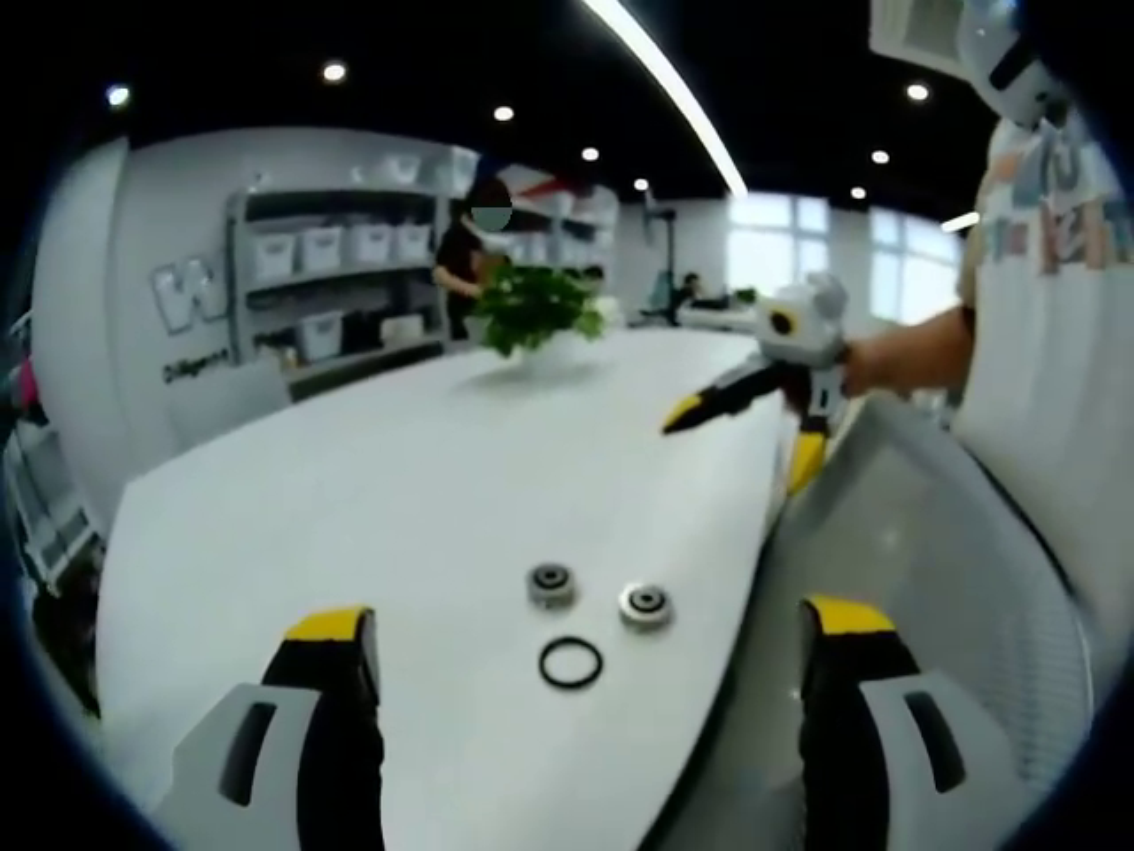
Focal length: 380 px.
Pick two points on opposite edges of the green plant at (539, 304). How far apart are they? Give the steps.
Physical span ≈ 28.5 cm
Endpoints: (479, 316), (591, 294)
Apparent span = √((591 - 479)² + (316 - 294)²) = 114 px
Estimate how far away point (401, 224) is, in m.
2.247
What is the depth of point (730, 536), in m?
0.368
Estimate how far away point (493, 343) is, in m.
0.936
